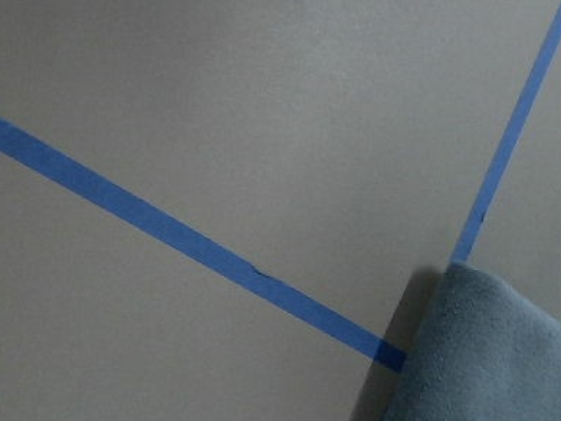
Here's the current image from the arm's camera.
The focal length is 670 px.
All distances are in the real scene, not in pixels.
The straight-line distance between point (x=256, y=140) and point (x=518, y=364) is 17.1cm.
The segment joining point (x=366, y=374) and point (x=69, y=137) has a length of 17.0cm.
Checking point (x=366, y=374) against point (x=193, y=249), the farther from the camera turns out to be point (x=366, y=374).
Depth comparison of point (x=256, y=140) and point (x=518, y=364): the farther is point (x=518, y=364).
From the lens, point (x=248, y=318) is about 28.2cm away.
Seen from the camera, point (x=69, y=137) lies at a depth of 24.2cm.
